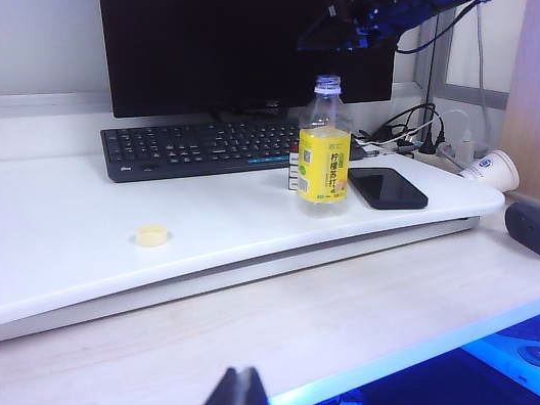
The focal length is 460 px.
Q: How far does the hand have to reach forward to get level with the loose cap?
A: About 36.0 centimeters.
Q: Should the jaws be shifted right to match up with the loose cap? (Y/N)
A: N.
